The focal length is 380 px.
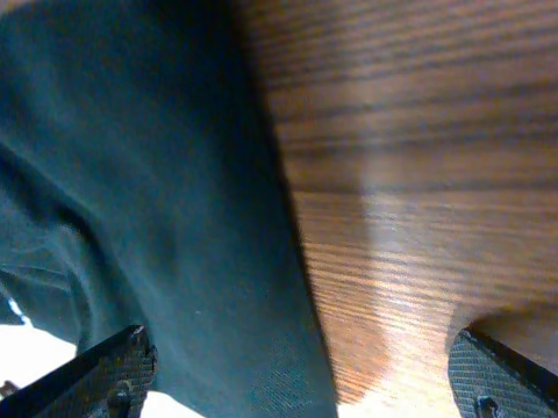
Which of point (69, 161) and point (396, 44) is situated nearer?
point (396, 44)

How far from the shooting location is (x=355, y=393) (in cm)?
12.5

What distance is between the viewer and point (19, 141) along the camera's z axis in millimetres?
154

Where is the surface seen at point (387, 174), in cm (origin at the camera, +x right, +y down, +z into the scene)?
(2.7, -0.8, 9.1)

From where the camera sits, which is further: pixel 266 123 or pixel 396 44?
pixel 266 123

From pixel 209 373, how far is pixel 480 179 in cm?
12.1

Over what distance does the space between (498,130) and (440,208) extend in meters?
0.02

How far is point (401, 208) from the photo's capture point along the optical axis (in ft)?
0.30

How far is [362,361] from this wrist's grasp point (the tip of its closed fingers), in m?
0.03

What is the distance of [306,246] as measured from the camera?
0.381 ft

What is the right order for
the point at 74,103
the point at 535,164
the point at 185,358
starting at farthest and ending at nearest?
the point at 185,358 > the point at 74,103 > the point at 535,164

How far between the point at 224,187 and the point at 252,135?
1.7 centimetres

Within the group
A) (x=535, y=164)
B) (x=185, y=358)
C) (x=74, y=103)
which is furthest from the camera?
(x=185, y=358)

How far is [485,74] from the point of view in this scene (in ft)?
0.23

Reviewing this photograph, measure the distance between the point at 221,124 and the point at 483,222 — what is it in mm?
72

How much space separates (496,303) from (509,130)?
1.57 inches

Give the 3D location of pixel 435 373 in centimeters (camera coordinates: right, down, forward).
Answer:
(4.3, 4.6, 10.1)

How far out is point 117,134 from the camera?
0.13m

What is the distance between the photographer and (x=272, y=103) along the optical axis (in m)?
0.10

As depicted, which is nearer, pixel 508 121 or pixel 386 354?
pixel 508 121

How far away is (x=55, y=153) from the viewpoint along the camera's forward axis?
0.486 ft

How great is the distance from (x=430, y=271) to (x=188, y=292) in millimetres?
83

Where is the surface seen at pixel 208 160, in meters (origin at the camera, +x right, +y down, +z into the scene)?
(-0.020, -0.014, 0.111)

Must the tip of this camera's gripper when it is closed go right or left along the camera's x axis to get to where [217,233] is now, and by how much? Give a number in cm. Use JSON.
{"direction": "left", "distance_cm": 2.5}

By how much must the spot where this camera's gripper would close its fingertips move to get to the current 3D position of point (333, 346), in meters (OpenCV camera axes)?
(0.012, 0.011, 0.030)

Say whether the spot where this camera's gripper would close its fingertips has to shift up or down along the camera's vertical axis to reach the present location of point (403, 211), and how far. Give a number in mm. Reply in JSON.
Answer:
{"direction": "up", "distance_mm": 34}

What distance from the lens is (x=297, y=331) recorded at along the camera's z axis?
0.414 feet
